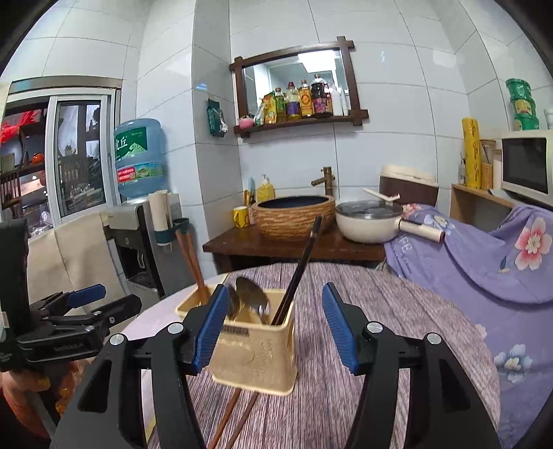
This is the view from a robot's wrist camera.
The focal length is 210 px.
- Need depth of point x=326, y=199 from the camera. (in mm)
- 988 mm
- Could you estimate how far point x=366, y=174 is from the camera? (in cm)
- 104.5 cm
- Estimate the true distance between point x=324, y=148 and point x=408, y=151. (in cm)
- 47.6 cm
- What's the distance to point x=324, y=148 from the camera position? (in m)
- 1.077 m
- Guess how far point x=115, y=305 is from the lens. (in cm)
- 12.5 cm
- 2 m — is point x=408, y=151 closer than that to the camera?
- Yes
